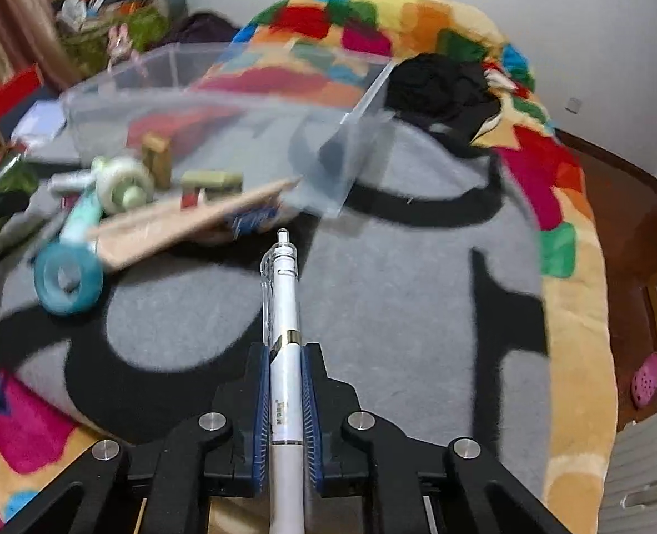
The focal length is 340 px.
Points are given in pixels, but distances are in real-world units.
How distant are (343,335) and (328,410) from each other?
0.239 ft

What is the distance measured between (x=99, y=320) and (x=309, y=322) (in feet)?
0.342

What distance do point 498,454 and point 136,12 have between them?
74.48 inches

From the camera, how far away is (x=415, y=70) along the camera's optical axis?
60.6cm

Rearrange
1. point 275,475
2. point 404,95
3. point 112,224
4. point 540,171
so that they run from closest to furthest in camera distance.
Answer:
point 275,475 → point 112,224 → point 540,171 → point 404,95

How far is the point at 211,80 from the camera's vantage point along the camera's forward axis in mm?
301

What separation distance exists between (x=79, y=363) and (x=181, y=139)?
0.487ft

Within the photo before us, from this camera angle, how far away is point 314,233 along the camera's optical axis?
0.641 ft

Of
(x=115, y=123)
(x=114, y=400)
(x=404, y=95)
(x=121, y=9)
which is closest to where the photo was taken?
(x=114, y=400)

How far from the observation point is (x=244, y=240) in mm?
184

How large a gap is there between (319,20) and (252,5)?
0.995 meters

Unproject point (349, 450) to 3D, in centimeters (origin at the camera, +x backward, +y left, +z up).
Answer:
(-6.9, -0.6, -4.1)

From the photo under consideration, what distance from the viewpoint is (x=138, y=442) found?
111mm

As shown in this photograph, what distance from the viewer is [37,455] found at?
118mm

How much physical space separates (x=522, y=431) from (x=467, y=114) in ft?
1.911

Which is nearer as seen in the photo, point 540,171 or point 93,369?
point 93,369

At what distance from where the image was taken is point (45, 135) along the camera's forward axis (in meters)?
0.596

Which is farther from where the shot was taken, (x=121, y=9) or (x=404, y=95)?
(x=121, y=9)

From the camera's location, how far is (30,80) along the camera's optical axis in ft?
2.146

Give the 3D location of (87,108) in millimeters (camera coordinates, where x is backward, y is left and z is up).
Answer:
(-190, 175, 121)

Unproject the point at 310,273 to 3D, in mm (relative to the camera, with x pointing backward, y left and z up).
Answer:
(-176, 9, -3)

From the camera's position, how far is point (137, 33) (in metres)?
1.169

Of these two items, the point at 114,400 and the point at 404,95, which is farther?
the point at 404,95
